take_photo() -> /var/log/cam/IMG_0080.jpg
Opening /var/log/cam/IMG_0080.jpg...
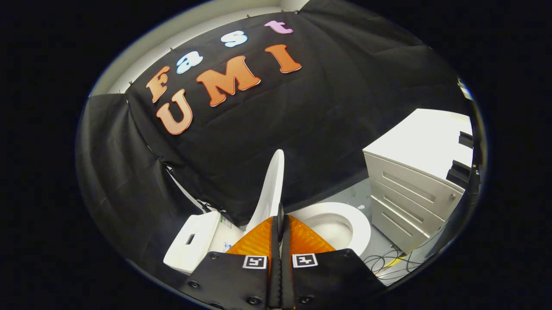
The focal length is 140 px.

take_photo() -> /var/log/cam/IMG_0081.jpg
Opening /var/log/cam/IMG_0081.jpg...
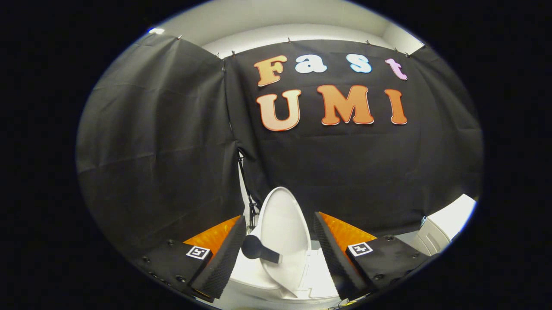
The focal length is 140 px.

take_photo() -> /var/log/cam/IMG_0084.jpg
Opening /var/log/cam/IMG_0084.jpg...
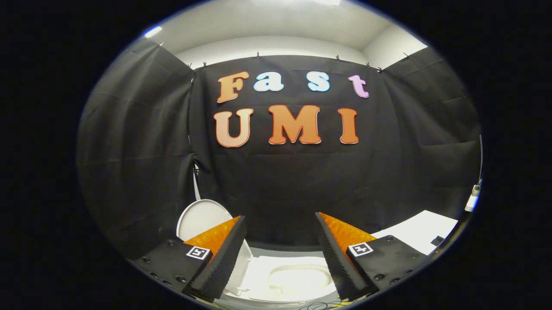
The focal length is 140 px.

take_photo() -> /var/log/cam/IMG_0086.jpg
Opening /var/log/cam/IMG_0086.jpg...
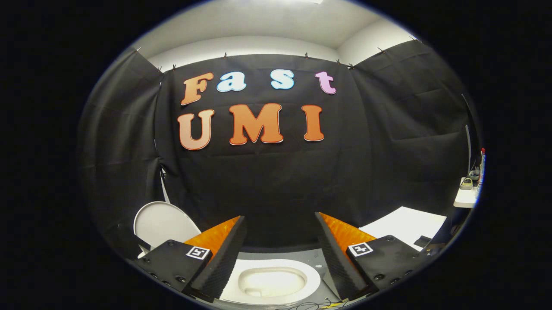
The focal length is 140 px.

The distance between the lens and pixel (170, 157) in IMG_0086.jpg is 33.9 inches.
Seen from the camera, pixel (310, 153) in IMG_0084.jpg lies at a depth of 38.9 inches.
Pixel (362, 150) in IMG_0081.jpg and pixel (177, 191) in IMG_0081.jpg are 49.1 inches apart.
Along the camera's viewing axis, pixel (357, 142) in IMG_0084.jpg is 37.5 inches out.
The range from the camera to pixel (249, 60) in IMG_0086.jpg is 34.1 inches.
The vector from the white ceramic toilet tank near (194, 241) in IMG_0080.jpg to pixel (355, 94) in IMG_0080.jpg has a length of 59.1 inches.
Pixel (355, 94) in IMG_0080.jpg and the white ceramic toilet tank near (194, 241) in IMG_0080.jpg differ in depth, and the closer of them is the white ceramic toilet tank near (194, 241) in IMG_0080.jpg.
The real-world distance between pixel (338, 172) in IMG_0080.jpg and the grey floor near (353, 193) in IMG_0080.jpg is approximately 12.7 inches.
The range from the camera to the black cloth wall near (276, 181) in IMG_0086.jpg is 40.0 inches.
